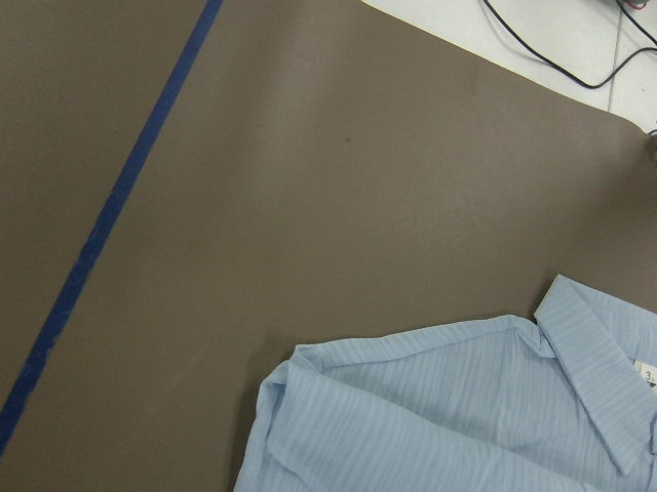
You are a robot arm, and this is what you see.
Q: Depth reading at the surface at (390, 336)? No need to be exact. Answer in a sentence.
A: The camera is 12 inches from the surface at (390, 336).
Q: Compute the depth of the surface at (165, 276) in camera coordinates. No need to be exact. Tell me briefly.
A: Looks like 11 inches.
Q: What is the depth value of the surface at (463, 37)? No need to be exact. Tell me briefly.
A: Close to 20 inches.
Q: What's the depth to the surface at (445, 216)? No need to be exact. Tell me briefly.
A: 13 inches from the camera.
